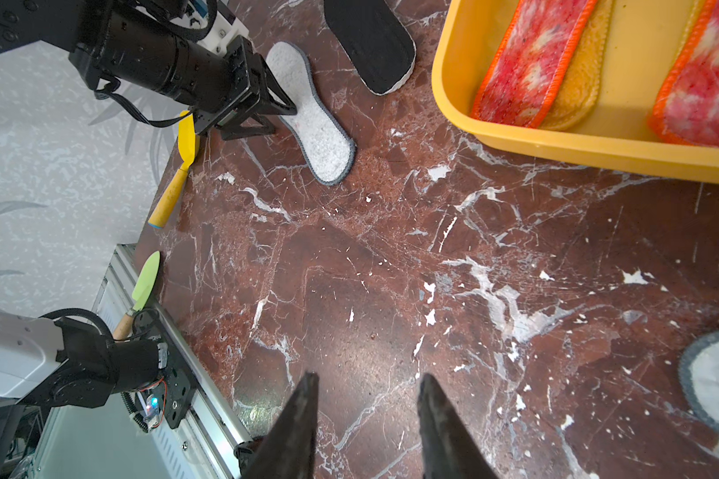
My fingers vs the black insole: how far apart, left to right?
Answer: 10 mm to the right
Quick one: depth of the yellow box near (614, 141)?
Answer: 154 mm
How far to the left or right of where the gripper is pointing is the yellow box?
Answer: 128 mm to the right
